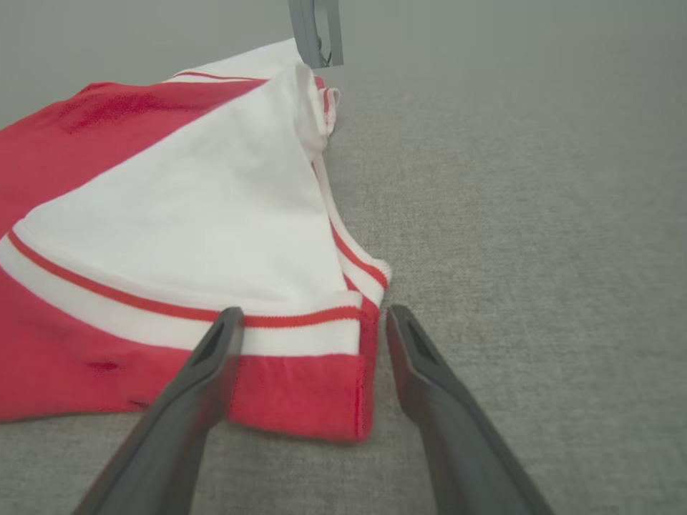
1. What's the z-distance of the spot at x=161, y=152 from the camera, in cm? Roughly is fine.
About 13 centimeters
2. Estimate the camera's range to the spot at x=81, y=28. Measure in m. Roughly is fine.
About 0.52 meters
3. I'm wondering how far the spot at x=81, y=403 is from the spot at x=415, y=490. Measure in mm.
About 102 millimeters
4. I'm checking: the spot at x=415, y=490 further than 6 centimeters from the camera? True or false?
True
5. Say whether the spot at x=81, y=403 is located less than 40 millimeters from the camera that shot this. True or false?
False
